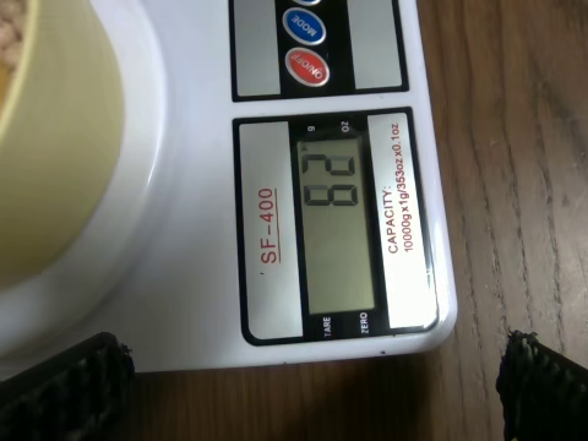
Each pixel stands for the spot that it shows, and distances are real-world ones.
direct distance the point at (376, 119)–the point at (194, 237):
2.6in
camera range to the point at (376, 119):
4.8in
camera-to-point at (553, 214) distance:
4.9in
measured depth of the point at (239, 167):
4.8in
viewer distance to the point at (428, 205):
4.6in
